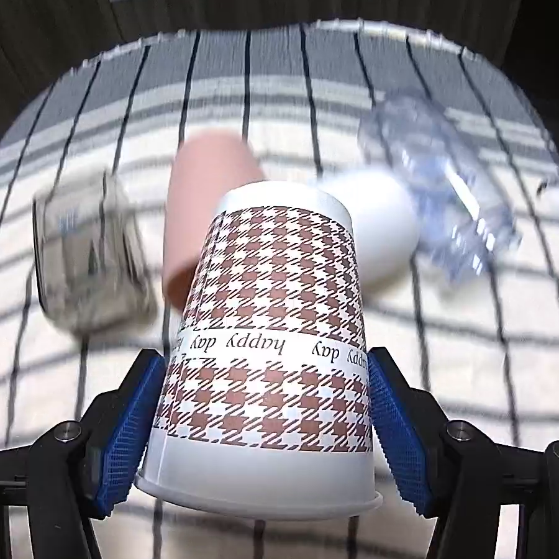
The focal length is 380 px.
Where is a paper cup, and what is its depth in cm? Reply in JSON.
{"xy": [262, 426], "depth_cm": 7.7}
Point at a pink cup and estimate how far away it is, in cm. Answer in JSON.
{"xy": [213, 162], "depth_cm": 21.6}
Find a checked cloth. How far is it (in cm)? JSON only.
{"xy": [528, 353], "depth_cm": 19.8}
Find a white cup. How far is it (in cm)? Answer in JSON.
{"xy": [376, 199], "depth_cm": 19.3}
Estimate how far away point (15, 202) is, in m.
0.304
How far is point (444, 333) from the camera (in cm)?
21.4
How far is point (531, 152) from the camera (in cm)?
27.9
